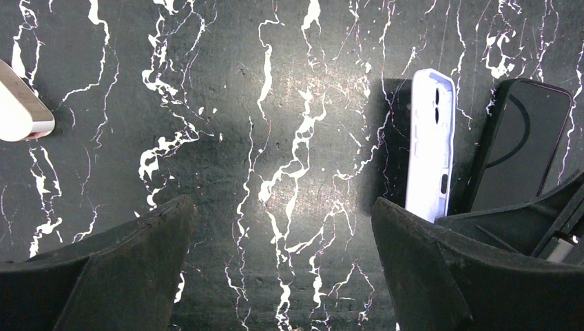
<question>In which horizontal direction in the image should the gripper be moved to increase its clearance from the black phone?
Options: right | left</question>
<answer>left</answer>
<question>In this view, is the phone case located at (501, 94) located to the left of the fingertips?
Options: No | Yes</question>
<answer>No</answer>
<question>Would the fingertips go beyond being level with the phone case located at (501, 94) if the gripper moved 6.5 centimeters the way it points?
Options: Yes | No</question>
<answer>No</answer>
